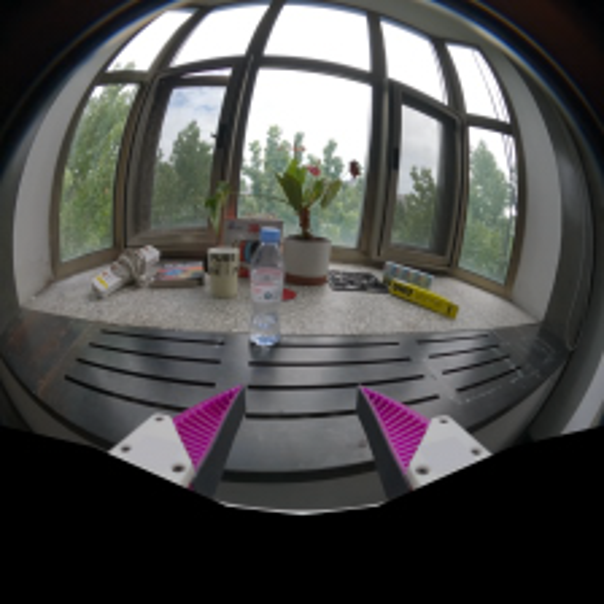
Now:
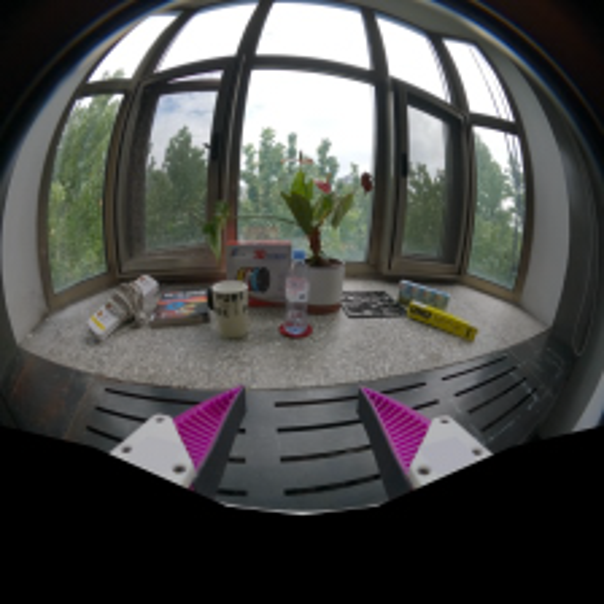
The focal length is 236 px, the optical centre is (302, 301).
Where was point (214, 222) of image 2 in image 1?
[215, 197]
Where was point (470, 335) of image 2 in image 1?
[451, 312]
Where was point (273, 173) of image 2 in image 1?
[273, 162]
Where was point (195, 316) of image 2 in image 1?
[191, 280]
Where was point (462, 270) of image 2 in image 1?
[453, 263]
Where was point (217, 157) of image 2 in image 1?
[222, 146]
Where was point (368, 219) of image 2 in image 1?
[359, 208]
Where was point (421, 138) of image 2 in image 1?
[415, 136]
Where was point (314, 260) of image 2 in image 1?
[303, 235]
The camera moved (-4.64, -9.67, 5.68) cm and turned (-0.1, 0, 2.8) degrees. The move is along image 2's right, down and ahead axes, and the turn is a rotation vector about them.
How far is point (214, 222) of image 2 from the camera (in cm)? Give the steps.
Match in image 1: (215, 197)
Lens distortion: too large to triangulate
Depth: about 62.4 cm
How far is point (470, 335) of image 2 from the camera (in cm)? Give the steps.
Match in image 1: (451, 312)
Lens distortion: too large to triangulate
Depth: about 60.4 cm
